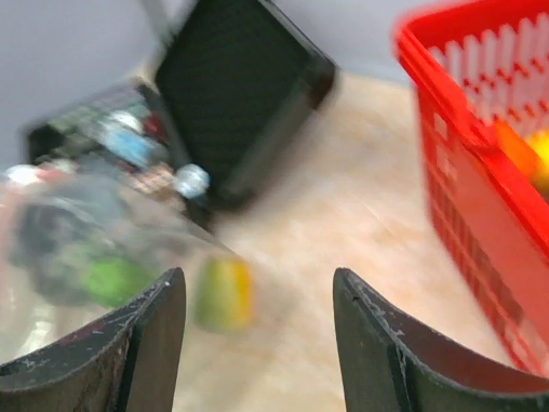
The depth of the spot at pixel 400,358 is 8.0 cm.
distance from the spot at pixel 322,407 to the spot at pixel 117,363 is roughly 39.1 cm
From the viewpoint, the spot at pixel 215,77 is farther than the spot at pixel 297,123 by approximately 13.4 cm.
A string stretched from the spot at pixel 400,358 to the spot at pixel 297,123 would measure 42.7 cm.
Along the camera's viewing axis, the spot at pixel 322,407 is 43.0 cm out.
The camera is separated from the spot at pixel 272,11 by 53.4 cm.
